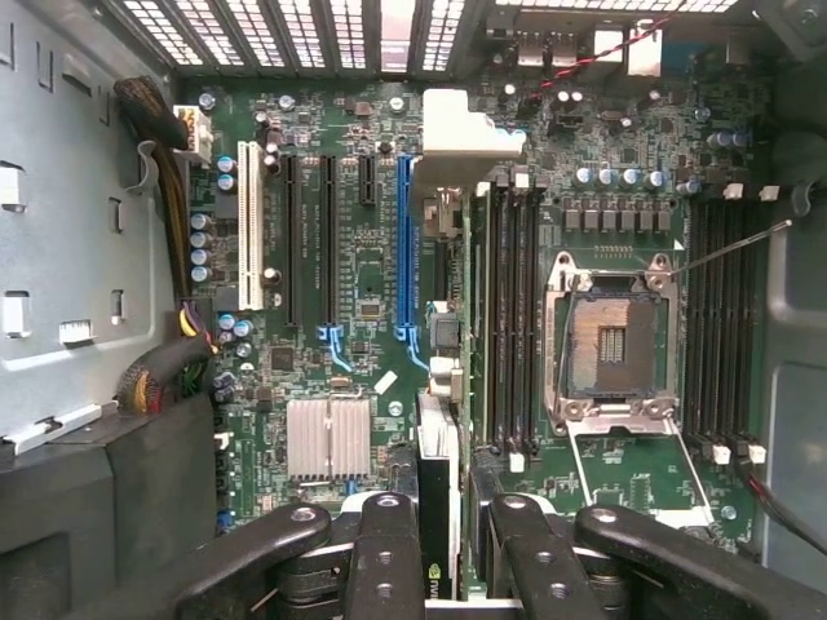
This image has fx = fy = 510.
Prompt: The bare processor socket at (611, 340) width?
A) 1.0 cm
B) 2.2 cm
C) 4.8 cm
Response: C) 4.8 cm

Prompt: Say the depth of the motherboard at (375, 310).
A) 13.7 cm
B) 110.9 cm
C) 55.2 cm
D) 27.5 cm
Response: D) 27.5 cm

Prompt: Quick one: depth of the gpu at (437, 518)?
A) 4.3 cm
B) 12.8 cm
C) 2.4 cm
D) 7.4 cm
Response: B) 12.8 cm

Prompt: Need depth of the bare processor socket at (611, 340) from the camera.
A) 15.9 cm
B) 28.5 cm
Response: B) 28.5 cm

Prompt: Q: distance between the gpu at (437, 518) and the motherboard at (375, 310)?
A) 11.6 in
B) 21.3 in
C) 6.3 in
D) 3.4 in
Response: C) 6.3 in

